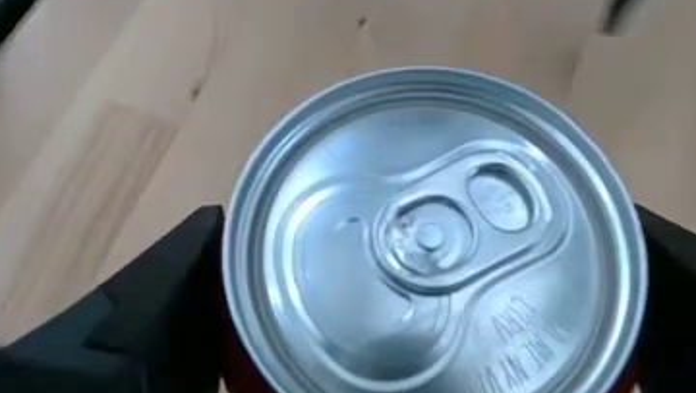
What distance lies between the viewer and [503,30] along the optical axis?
0.254m

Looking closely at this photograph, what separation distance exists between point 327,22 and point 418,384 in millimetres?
205

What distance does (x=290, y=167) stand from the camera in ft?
0.287

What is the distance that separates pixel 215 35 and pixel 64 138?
0.235 ft

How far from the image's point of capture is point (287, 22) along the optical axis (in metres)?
0.258

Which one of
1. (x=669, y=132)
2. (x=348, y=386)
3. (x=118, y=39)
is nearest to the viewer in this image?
(x=348, y=386)

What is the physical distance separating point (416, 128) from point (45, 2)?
0.780 ft

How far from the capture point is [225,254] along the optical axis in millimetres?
83

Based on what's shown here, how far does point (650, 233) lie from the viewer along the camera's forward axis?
9.1 centimetres

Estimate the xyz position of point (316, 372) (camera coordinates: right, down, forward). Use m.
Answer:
(-0.004, 0.021, 0.078)

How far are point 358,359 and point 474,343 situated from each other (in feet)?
0.047

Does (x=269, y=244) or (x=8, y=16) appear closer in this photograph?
(x=269, y=244)

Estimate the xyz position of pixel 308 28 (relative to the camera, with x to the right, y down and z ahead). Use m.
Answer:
(-0.017, -0.071, 0.257)

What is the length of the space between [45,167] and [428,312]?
197 mm

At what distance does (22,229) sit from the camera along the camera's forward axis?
22.2cm

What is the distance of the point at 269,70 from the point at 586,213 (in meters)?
0.184

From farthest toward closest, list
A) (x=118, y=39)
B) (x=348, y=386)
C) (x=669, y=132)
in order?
(x=118, y=39) → (x=669, y=132) → (x=348, y=386)

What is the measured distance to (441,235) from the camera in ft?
0.270

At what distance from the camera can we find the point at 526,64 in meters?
0.246

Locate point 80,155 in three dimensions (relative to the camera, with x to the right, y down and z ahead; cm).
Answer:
(-10.1, -1.6, 23.4)

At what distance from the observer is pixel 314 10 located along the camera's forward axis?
0.260m

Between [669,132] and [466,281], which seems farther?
[669,132]

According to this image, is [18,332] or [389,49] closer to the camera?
[18,332]
